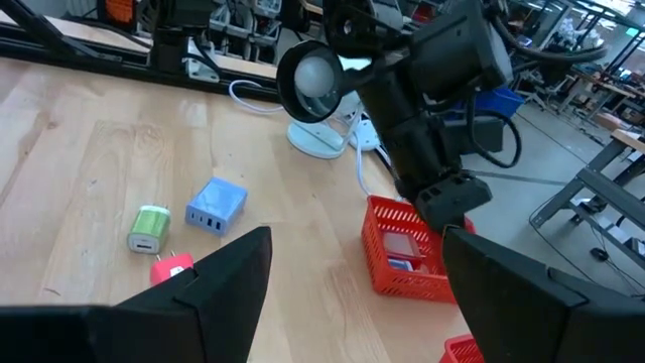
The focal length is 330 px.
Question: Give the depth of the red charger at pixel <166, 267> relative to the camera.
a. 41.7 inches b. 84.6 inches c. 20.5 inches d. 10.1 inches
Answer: d

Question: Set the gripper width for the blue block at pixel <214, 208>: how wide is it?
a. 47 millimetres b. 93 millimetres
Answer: a

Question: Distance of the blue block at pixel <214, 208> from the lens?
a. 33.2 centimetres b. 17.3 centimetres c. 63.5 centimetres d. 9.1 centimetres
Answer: a

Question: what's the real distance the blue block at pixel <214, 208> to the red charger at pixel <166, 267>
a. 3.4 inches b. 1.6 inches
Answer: a

